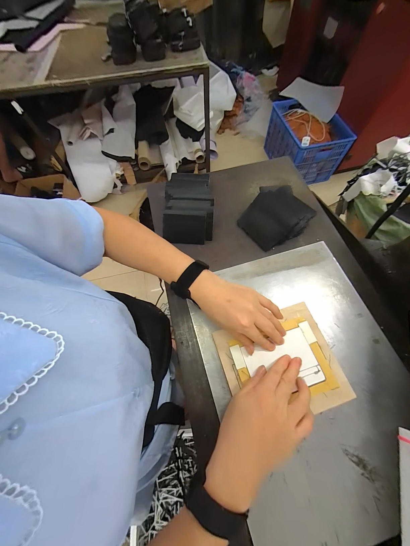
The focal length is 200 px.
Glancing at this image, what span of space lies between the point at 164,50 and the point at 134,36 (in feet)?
0.54

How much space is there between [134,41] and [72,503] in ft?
5.78

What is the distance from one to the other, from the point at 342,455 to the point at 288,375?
14.0 centimetres

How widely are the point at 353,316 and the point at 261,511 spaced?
1.080 ft

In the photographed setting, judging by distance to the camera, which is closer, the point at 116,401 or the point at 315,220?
the point at 116,401

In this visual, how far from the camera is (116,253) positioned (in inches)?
12.69

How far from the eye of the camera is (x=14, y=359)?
14.4cm

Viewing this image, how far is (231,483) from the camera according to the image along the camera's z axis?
0.655ft

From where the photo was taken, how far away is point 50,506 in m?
0.14

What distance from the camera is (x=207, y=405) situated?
1.117 ft

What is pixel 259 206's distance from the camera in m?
0.46

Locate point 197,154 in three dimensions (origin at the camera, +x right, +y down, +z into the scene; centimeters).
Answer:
(-6.3, -98.5, 164.8)

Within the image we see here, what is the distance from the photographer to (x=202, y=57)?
3.794ft

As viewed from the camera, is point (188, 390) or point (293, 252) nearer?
point (188, 390)

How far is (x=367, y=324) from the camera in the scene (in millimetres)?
361

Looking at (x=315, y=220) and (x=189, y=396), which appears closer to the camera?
(x=189, y=396)

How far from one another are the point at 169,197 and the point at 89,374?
15.70 inches

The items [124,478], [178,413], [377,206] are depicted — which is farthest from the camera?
[377,206]

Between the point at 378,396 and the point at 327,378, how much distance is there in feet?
0.31

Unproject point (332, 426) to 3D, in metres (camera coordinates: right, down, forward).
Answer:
(0.194, 0.234, 0.302)

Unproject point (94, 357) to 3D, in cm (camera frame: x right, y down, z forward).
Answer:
(-11.7, 8.9, 20.9)

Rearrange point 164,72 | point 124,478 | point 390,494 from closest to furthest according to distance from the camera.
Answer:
1. point 124,478
2. point 390,494
3. point 164,72

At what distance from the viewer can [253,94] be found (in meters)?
2.15
